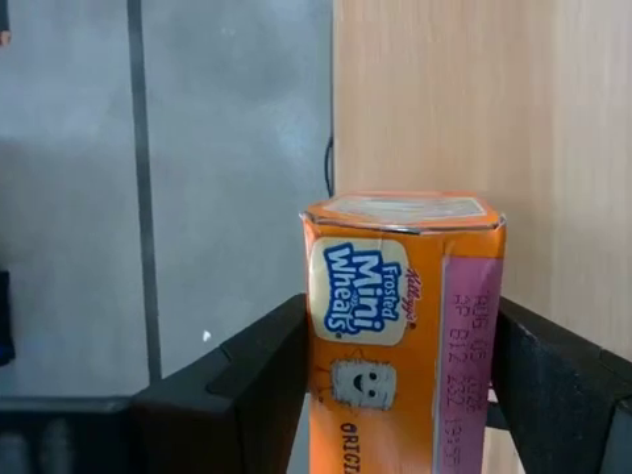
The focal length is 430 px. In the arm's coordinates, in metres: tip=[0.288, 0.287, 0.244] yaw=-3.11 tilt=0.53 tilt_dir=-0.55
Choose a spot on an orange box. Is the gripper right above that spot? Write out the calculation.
Orange box: pixel (406, 248)
Where the gripper would land: (402, 314)
Offset right in the image ≈ 0.010 m
Offset up in the image ≈ 0.020 m
Image right, in the arm's axes = (cos(yaw), sin(yaw)) = (cos(-3.11), sin(-3.11)) = (-1.000, -0.032)
Image up, in the arm's axes = (-sin(yaw), cos(yaw)) = (0.032, -1.000)
Move = offset right × image right + offset up × image up = 0.010 × (-1.000, -0.032) + 0.020 × (0.032, -1.000) = (-0.009, -0.020) m
Goal = tip + move = (0.288, 0.287) + (-0.009, -0.020) = (0.279, 0.267) m
Length of the move = √((-0.009)² + (-0.020)²) = 0.022 m
Lined up (within 0.02 m)? 0.022 ≥ 0.02, so no
